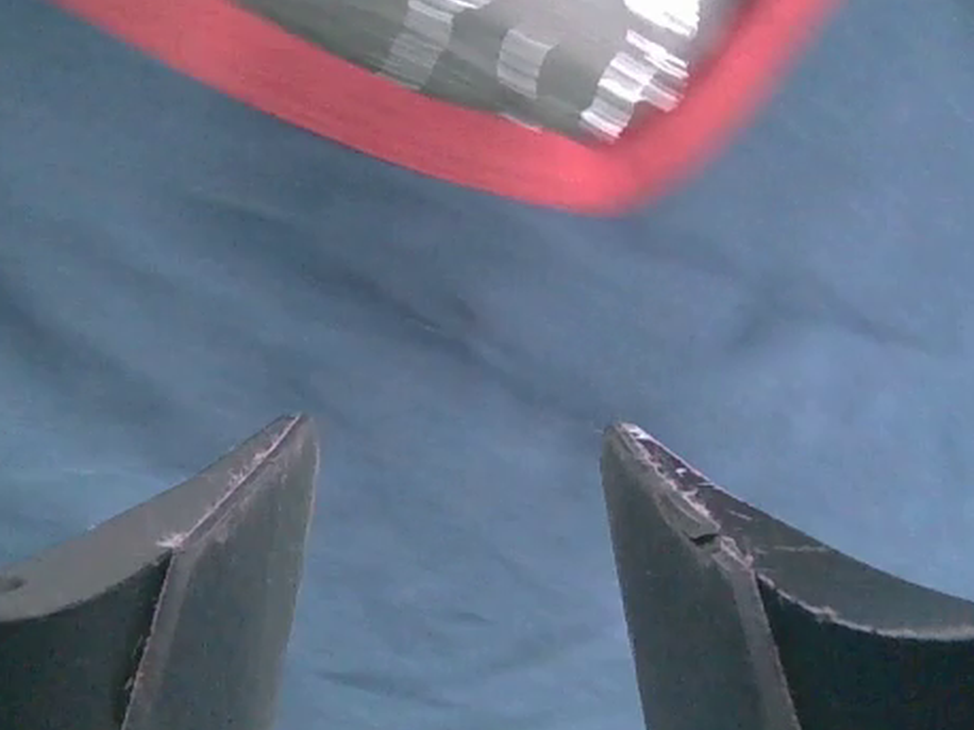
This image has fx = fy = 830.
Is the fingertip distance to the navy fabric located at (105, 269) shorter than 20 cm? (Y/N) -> Y
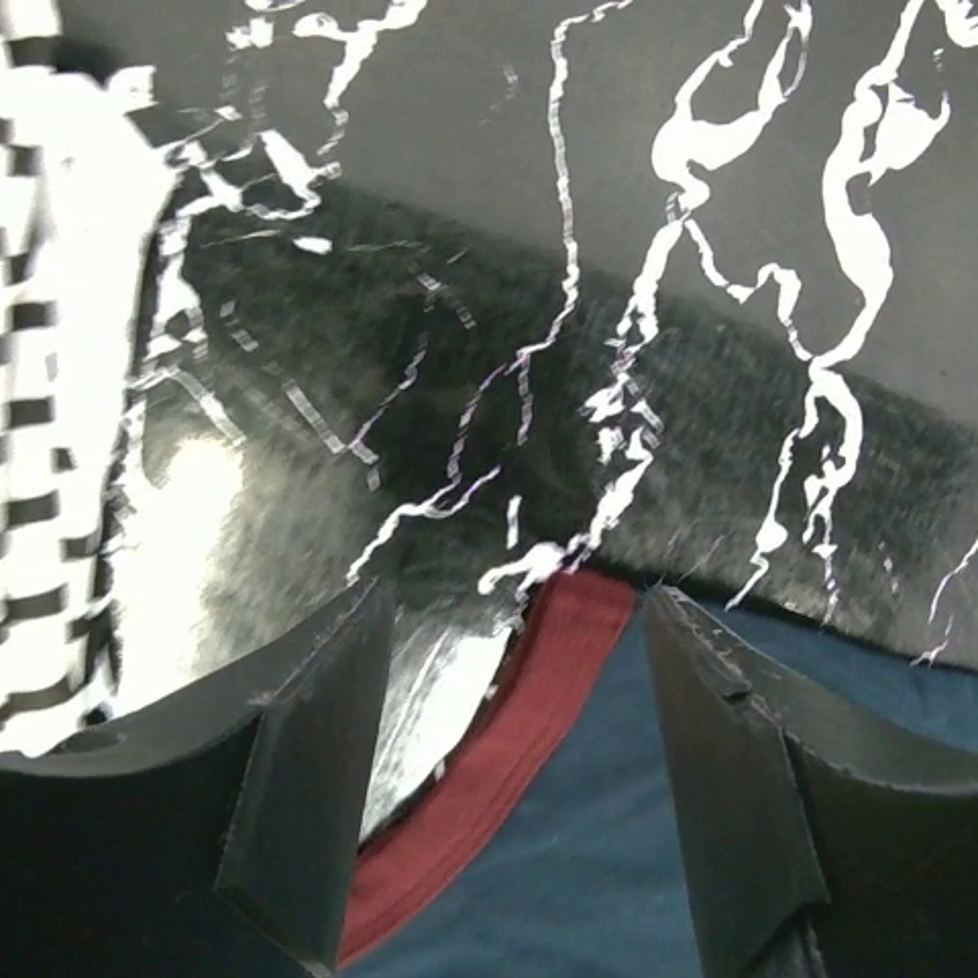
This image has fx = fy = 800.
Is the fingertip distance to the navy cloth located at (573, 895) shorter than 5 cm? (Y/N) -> N
